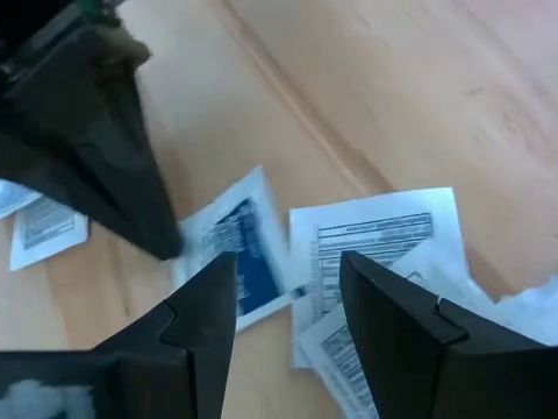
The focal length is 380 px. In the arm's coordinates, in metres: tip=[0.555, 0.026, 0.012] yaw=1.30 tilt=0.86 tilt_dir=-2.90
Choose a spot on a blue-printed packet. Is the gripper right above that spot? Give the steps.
Blue-printed packet: at (235, 226)
Spot straight below the gripper: (313, 279)
Error right in the picture ≈ -0.029 m
Error up in the picture ≈ 0.021 m
Picture right, in the arm's axes = (cos(yaw), sin(yaw)) = (cos(1.30), sin(1.30)) = (0.267, 0.964)
Picture up, in the arm's axes = (-sin(yaw), cos(yaw)) = (-0.964, 0.267)
Move = error right × picture right + error up × picture up = -0.029 × (0.267, 0.964) + 0.021 × (-0.964, 0.267) = (-0.028, -0.022) m
Target = tip + move = (0.555, 0.026) + (-0.028, -0.022) = (0.527, 0.004) m
Distance to move = √((-0.028)² + (-0.022)²) = 0.036 m
Lined up (within 0.02 m)? 0.036 ≥ 0.02, so no
